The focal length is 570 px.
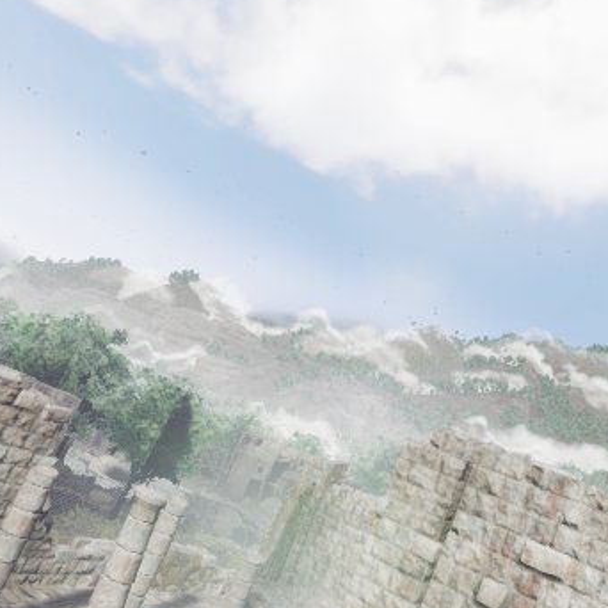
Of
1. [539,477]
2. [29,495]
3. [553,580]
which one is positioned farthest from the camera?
[29,495]

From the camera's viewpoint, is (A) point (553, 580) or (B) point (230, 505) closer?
(A) point (553, 580)

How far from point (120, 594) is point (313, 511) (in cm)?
1347

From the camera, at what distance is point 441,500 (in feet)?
30.5

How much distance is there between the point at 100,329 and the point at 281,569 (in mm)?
34444

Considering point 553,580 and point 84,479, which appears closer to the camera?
point 553,580

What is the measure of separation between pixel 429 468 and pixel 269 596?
39.8 ft

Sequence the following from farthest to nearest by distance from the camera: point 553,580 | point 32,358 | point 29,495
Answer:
point 32,358
point 29,495
point 553,580

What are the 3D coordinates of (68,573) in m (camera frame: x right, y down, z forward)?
(-6.19, 7.38, 15.89)

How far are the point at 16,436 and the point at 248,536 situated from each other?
5587cm

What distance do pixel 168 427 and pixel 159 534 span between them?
66.8 feet

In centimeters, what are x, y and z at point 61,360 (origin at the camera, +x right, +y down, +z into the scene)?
(-1483, 388, 3825)

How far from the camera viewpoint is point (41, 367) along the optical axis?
37.4 metres

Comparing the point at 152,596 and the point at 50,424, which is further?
the point at 152,596

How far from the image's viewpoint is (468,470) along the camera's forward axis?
31.1 ft

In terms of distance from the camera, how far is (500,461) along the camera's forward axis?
9349 millimetres

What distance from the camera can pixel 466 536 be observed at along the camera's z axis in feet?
30.1

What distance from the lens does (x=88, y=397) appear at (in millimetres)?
36562

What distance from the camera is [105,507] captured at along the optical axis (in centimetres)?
3722

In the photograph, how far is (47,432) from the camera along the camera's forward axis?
14.9 meters

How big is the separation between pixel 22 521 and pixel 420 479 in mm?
8034

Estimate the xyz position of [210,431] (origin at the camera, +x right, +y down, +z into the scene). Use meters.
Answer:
(-5.32, 7.92, 34.88)

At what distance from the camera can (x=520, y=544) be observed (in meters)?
8.61
